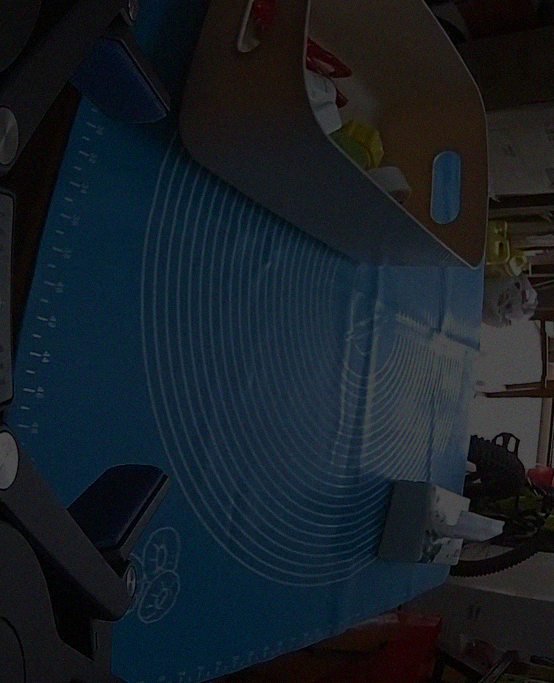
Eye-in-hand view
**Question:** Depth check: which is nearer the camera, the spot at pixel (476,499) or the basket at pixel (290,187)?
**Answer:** the basket at pixel (290,187)

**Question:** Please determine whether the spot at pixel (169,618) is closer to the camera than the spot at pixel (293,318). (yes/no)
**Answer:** yes

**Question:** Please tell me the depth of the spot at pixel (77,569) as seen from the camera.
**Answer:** about 75 millimetres

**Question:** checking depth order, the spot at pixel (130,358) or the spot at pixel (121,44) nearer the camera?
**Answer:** the spot at pixel (121,44)

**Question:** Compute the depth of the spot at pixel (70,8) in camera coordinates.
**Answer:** about 66 millimetres

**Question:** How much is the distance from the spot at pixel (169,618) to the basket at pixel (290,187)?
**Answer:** about 310 millimetres

